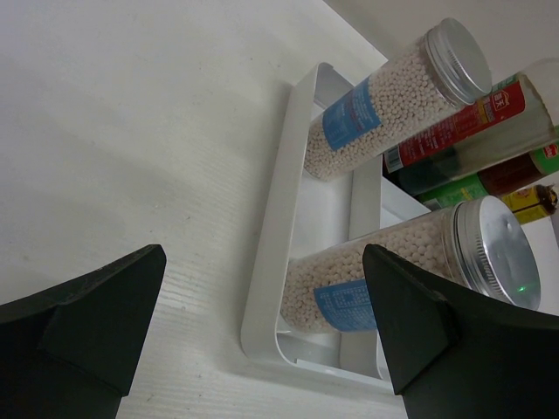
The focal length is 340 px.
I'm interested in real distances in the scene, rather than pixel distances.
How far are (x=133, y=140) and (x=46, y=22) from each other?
94 millimetres

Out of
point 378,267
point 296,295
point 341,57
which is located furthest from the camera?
point 341,57

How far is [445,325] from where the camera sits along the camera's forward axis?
0.250 ft

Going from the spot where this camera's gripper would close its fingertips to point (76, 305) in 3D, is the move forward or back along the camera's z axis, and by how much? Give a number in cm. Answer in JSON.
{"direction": "back", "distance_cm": 6.2}

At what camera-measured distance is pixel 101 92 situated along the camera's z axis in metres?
0.229

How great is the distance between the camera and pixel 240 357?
22.5 centimetres

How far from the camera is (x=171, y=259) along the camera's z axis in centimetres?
22.0

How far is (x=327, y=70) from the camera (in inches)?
12.81

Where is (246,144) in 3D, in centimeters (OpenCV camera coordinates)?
(-2.2, -5.9, 28.9)

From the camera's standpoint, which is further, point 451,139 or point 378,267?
point 451,139

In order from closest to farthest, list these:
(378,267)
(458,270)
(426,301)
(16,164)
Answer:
1. (426,301)
2. (378,267)
3. (458,270)
4. (16,164)

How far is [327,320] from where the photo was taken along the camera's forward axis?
0.727ft

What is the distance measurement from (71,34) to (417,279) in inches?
10.39

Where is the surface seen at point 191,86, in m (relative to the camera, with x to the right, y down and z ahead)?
(-0.066, -0.104, 0.275)

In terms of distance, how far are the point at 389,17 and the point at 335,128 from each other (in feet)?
1.097

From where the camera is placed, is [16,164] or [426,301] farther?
[16,164]

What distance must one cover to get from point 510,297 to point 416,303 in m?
0.081

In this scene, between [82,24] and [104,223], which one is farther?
[82,24]

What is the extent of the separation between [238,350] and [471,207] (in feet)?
0.536

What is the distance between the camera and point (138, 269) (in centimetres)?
12.5

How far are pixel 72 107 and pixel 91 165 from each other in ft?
0.132

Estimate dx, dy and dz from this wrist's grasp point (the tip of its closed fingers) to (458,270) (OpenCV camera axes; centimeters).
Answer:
(8.7, 0.8, 0.1)

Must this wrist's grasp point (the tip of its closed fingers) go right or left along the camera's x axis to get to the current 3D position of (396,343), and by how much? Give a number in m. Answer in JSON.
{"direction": "right", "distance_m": 0.045}

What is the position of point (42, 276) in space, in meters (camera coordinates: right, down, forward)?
(-0.121, 0.032, 0.177)

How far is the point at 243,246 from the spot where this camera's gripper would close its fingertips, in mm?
107

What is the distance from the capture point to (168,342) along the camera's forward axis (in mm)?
202

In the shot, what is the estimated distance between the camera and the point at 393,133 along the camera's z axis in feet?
0.843
